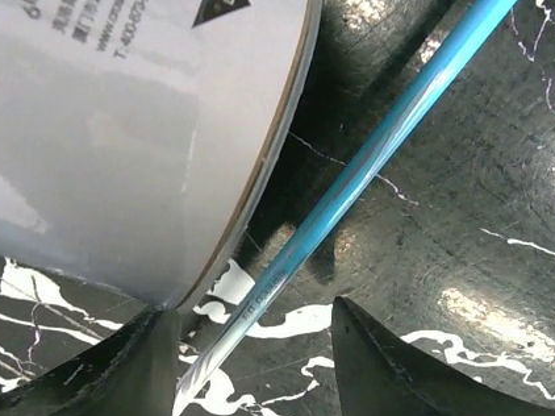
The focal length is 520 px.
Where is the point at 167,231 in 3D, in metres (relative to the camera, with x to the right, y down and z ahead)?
(-0.015, 0.003, 0.072)

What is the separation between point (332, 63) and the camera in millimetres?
127

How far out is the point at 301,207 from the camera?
0.14 meters

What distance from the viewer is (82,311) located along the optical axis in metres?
0.16

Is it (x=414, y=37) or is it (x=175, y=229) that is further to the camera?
(x=414, y=37)

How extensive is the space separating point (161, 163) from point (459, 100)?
9.3 centimetres

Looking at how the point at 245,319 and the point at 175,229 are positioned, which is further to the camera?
the point at 245,319

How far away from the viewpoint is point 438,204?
0.15m

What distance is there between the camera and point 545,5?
0.12m

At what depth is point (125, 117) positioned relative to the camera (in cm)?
6.4

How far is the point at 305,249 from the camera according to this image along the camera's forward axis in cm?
13.3

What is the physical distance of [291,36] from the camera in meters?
0.07

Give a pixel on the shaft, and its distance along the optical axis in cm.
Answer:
(387,138), 11.9 cm

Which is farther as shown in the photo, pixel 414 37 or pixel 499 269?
pixel 499 269

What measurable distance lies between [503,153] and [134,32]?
0.364ft

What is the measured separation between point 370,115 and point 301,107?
0.02 m

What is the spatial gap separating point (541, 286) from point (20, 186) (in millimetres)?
156

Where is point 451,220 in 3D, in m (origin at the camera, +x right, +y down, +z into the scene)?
(0.050, 0.004, 0.151)
